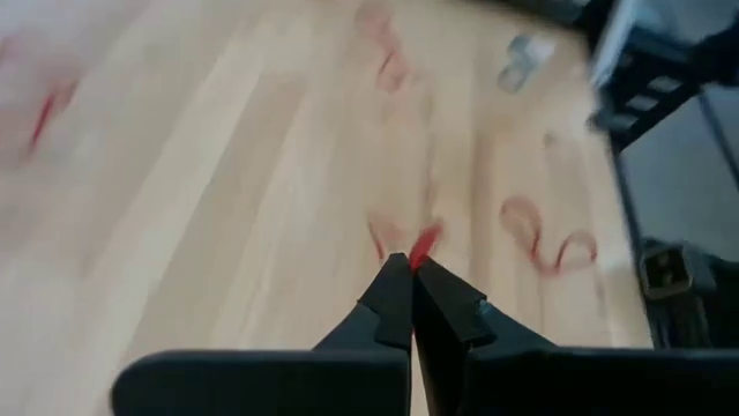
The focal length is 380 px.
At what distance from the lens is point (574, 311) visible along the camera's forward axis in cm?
33.7

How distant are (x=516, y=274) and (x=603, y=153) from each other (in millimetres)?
238

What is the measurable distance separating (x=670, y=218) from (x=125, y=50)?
6.668 feet

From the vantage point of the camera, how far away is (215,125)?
344 mm

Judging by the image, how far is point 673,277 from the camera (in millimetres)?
340

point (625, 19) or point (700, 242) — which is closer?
point (625, 19)

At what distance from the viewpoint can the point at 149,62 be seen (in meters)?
0.363

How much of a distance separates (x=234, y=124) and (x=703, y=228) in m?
2.098

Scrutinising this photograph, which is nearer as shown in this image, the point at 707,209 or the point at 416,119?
the point at 416,119

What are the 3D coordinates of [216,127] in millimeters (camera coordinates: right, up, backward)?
(-143, 77, -343)

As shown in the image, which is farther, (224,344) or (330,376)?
(224,344)

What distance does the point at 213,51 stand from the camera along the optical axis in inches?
15.43

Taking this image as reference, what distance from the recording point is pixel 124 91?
0.338 metres

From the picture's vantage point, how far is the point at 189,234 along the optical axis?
0.285 m

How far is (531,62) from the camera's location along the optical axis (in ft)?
1.735

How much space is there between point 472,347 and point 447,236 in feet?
0.956

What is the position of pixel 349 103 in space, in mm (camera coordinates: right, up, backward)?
(-25, 116, -401)
